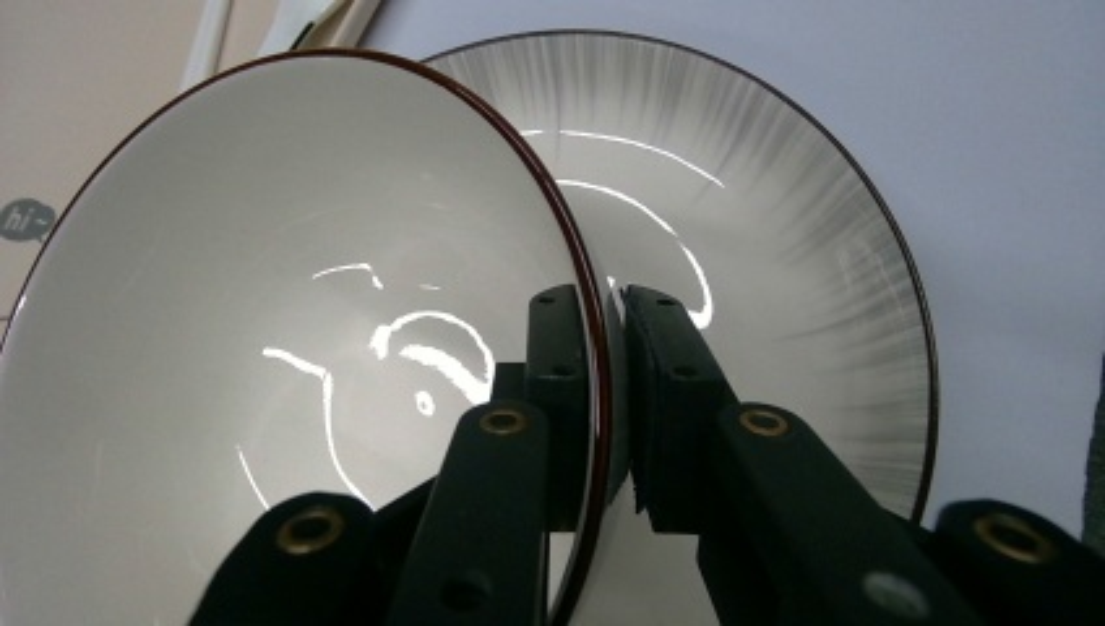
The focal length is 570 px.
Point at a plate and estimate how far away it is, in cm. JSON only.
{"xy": [731, 209], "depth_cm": 14.9}
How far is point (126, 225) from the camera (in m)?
0.144
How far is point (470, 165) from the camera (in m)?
0.121
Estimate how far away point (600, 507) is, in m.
0.076
